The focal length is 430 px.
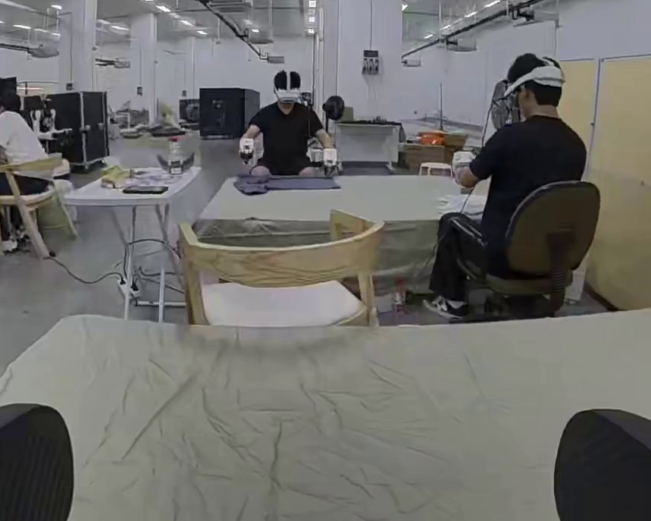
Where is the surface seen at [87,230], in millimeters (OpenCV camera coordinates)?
(-2002, -204, 3279)

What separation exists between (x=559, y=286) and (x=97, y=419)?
5.158 ft

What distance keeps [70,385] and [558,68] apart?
1837 millimetres

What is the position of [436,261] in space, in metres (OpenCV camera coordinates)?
(0.537, 0.011, 2.045)

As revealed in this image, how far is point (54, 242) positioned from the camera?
114.84 inches

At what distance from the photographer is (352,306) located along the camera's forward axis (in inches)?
50.57

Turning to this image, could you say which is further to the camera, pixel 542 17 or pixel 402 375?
pixel 542 17

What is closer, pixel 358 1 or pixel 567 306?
pixel 567 306

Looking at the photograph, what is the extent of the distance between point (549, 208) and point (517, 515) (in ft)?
3.673

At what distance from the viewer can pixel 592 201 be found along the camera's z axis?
1366 mm

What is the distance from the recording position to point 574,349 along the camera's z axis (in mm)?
942

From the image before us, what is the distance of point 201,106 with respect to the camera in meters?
7.821

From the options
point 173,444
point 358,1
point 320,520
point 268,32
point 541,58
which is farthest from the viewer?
point 268,32

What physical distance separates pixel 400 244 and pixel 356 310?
0.829 meters

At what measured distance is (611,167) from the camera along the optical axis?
79.57 inches

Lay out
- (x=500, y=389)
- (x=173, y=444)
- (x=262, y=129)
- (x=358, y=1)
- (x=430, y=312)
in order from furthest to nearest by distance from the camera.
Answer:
(x=358, y=1)
(x=262, y=129)
(x=430, y=312)
(x=500, y=389)
(x=173, y=444)

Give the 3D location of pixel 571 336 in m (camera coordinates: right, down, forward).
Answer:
(0.632, 0.213, 0.998)

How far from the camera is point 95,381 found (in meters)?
0.796

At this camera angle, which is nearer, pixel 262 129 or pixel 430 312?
pixel 430 312

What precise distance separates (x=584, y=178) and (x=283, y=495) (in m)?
2.492

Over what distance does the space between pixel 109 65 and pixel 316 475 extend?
28.805 ft

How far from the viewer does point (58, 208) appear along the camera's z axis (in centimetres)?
300.3

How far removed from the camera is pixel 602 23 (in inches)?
276.34
